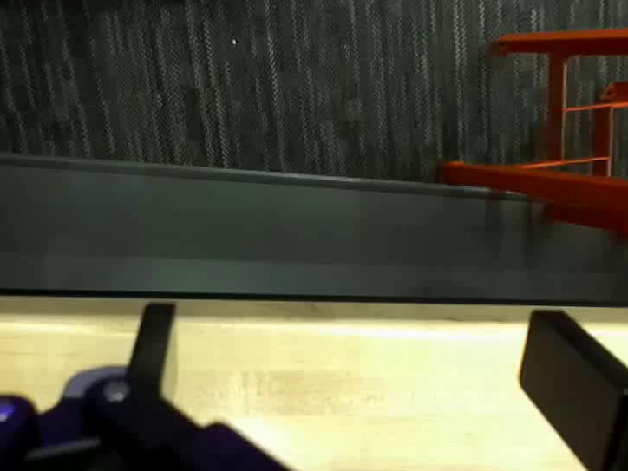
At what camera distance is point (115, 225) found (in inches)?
50.65

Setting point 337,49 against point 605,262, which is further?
point 605,262

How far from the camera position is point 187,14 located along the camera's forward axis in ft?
4.049

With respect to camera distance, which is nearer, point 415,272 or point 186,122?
point 186,122

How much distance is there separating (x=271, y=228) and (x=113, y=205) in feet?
1.112

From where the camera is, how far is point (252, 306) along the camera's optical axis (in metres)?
0.349

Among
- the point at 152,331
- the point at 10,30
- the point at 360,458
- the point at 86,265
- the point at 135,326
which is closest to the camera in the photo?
the point at 152,331

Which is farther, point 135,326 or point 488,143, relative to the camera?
point 488,143

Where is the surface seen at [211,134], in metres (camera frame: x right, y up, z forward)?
(-0.212, 0.208, 1.298)

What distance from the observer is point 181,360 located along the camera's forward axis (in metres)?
0.328

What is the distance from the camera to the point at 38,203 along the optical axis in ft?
4.055

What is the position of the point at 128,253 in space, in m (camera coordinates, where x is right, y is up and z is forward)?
(-0.391, -0.038, 1.307)

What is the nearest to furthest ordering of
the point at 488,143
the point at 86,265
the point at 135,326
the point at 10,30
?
the point at 135,326 < the point at 10,30 < the point at 86,265 < the point at 488,143

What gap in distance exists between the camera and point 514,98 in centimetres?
146.2

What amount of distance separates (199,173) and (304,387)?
1012 millimetres

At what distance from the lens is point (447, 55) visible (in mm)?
1399

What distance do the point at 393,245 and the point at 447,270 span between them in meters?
0.148

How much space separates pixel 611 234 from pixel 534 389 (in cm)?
156.6

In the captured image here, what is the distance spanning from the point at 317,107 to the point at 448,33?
316 millimetres

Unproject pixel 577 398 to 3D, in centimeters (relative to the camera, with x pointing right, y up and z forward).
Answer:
(5.6, -3.5, 14.4)

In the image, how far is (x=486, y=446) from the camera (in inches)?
15.21

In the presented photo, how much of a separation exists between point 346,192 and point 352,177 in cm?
3.4

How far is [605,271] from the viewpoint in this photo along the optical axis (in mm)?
1609
